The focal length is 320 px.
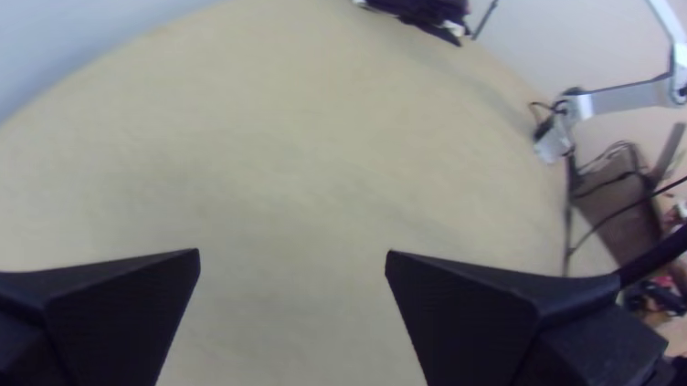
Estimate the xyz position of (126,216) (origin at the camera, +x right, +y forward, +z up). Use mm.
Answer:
(-202, 246, -25)

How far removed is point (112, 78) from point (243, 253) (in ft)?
1.008

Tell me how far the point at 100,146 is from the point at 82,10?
0.785 feet

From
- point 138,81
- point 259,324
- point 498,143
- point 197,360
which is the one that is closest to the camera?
point 197,360

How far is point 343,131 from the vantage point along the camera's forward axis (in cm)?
38.9

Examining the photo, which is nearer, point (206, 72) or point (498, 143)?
point (206, 72)

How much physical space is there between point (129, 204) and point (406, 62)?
0.501m

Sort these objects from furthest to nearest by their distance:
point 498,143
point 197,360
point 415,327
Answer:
1. point 498,143
2. point 197,360
3. point 415,327

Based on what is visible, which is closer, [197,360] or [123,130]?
[197,360]

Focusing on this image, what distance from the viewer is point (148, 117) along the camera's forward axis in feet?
1.018

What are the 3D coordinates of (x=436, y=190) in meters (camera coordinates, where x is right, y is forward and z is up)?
(0.118, 0.389, 0.003)

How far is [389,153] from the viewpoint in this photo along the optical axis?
39.6 cm

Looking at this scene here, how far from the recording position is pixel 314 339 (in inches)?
9.96

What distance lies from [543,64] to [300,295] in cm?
181.0

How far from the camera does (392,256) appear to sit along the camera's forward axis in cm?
11.0

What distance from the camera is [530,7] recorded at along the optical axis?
45.09 inches

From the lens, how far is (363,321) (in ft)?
0.903

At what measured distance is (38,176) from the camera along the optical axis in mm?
223

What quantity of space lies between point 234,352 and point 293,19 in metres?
0.536

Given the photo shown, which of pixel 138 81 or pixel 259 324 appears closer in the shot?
pixel 259 324

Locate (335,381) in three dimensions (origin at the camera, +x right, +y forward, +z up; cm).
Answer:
(-0.1, 23.9, -16.4)

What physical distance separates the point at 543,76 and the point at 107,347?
1987 millimetres

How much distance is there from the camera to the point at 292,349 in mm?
242
